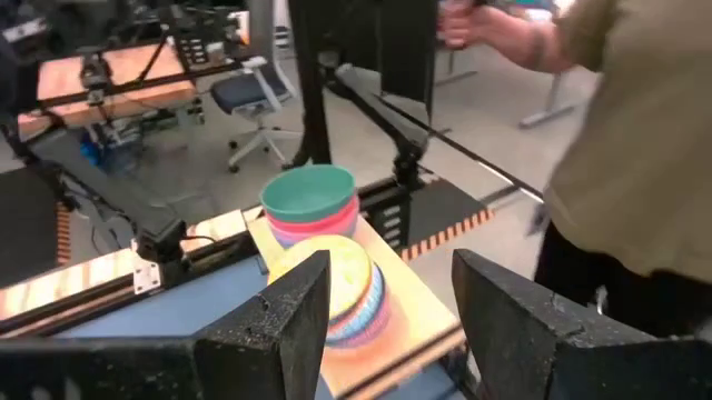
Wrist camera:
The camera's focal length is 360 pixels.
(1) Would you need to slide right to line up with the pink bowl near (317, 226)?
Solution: No.
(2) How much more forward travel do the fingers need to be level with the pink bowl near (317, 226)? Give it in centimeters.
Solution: 39.9 centimeters ahead.
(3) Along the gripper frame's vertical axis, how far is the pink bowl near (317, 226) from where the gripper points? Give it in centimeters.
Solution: Move 16.0 centimeters down.
